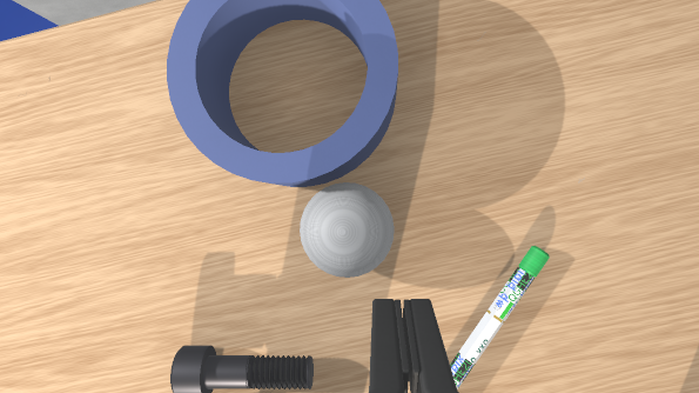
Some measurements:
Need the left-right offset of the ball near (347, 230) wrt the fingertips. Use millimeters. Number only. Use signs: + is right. -16
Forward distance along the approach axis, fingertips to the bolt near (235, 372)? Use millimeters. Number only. 58
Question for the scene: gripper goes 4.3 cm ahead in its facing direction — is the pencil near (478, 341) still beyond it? yes
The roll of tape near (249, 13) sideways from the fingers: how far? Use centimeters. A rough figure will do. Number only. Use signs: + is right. -6
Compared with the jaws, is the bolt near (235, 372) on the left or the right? left
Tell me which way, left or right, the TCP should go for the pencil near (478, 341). right
